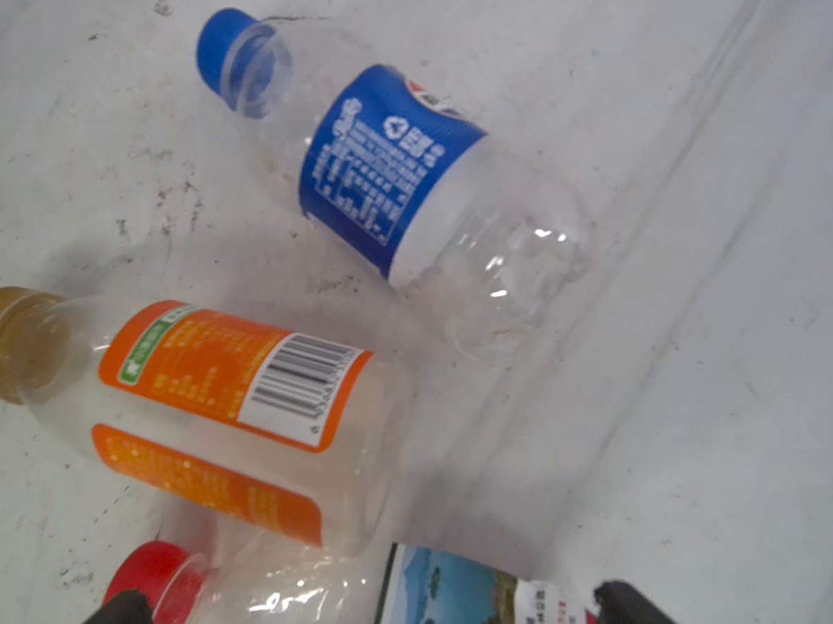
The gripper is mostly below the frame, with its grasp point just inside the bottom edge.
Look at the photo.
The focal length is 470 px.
Measured along the approach axis, the fingertips are short of the bottle located at [230, 411] by 4.6cm.
In the pointing direction, the distance still to close between the jaws and the barcode located at [295, 387] is 4.9cm.
The horizontal offset in the image from the tool tip to the barcode located at [295, 387] is 1.9cm to the left.
To line the gripper up with the bottle located at [230, 411], it should move 3.7cm to the left and 1.3cm up.
Pointing the TCP at the barcode located at [295, 387] means moving it in the image up.
